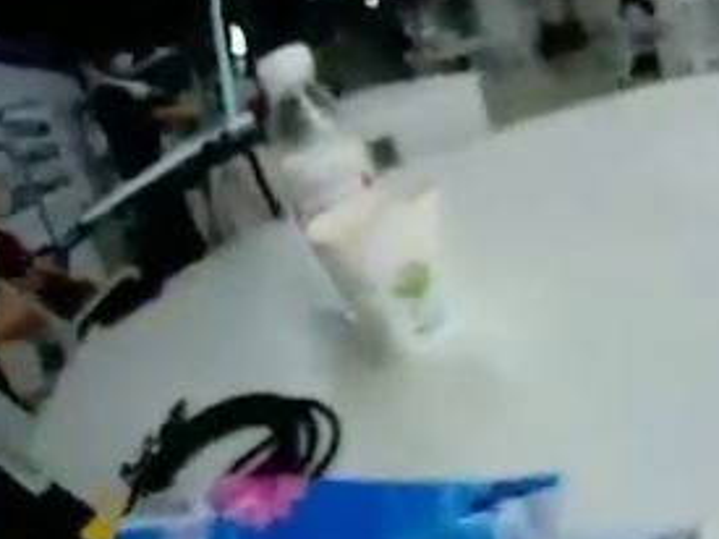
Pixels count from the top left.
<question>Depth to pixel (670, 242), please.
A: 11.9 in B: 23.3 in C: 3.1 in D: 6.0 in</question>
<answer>A</answer>
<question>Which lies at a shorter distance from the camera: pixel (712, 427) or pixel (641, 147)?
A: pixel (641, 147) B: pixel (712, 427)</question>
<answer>B</answer>
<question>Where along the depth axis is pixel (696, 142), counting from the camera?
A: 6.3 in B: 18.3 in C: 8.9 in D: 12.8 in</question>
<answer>B</answer>
